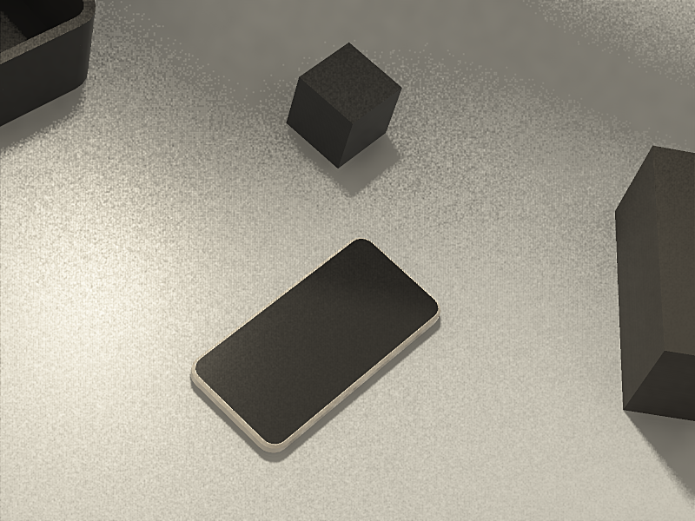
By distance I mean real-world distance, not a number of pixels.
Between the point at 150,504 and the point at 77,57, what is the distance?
0.28 metres

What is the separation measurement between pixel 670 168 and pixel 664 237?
0.05m

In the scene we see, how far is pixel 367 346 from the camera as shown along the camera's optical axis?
974 mm

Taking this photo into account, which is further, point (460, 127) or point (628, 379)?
point (460, 127)

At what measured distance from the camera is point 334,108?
101.8 centimetres

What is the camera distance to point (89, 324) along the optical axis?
0.95m

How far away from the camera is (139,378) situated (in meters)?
0.94

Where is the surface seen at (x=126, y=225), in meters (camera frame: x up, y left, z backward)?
(0.021, 0.130, -0.996)

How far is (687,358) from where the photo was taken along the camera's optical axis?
944 millimetres

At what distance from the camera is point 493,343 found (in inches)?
39.46

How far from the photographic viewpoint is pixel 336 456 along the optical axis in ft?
3.08

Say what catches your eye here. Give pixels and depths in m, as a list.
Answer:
- block [343, 104]: 1.021 m

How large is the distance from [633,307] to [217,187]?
259mm

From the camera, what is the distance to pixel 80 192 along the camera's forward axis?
39.46 inches

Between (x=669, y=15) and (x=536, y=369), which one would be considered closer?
(x=536, y=369)

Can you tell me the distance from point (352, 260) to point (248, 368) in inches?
3.95

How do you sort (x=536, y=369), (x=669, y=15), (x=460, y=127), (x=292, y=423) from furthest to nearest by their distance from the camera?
1. (x=669, y=15)
2. (x=460, y=127)
3. (x=536, y=369)
4. (x=292, y=423)

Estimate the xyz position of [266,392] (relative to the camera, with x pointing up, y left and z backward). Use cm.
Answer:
(-7.4, 4.5, -94.3)
